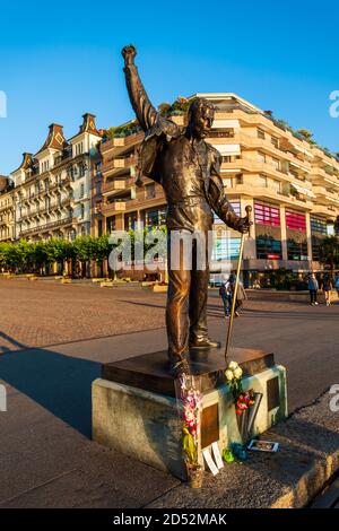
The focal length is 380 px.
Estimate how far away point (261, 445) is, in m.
2.961
